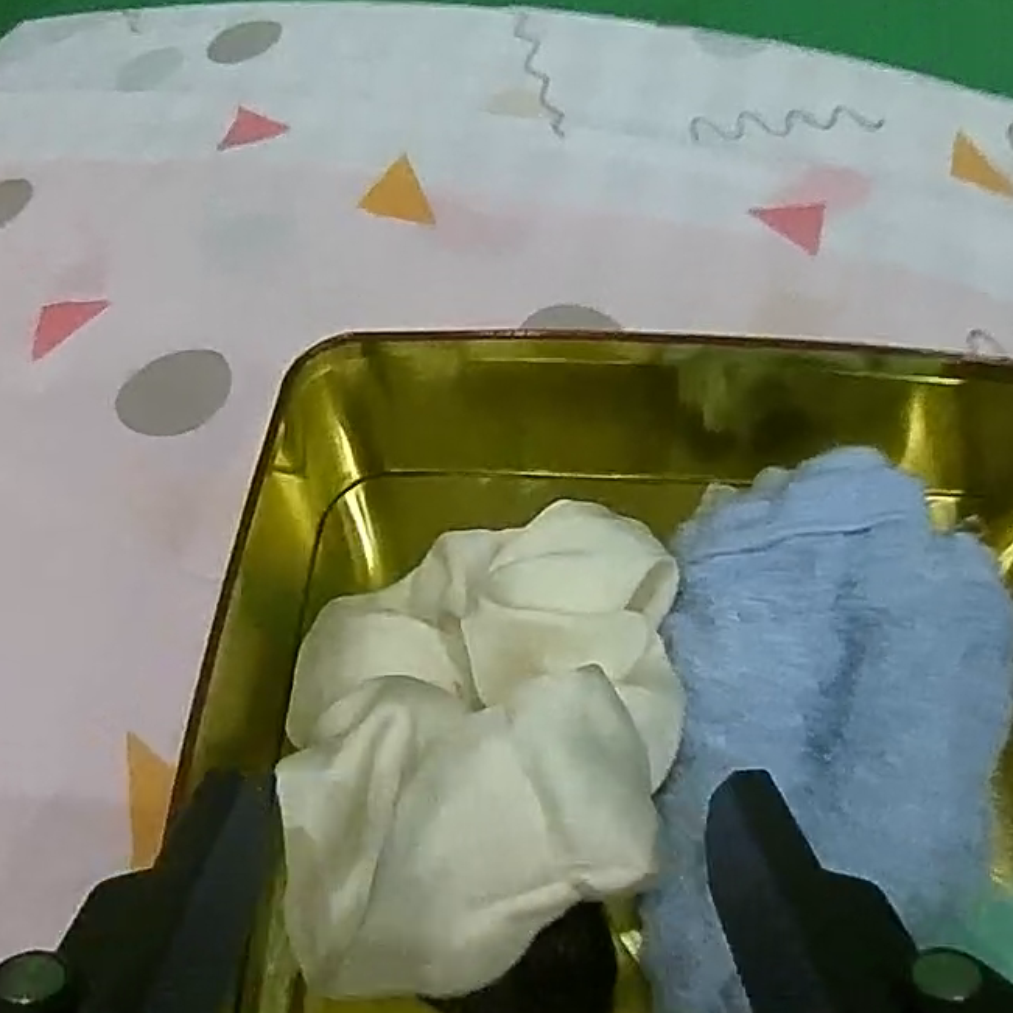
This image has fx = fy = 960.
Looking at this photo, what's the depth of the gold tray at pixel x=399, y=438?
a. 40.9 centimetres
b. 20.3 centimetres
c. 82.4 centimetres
b.
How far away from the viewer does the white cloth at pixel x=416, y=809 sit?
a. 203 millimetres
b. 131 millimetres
b.
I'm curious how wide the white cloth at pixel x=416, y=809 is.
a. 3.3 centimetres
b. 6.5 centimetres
b.
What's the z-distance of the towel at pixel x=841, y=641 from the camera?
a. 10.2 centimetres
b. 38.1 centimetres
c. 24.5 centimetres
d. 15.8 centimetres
d.
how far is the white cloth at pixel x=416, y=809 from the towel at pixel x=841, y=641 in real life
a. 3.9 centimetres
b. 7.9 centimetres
b.
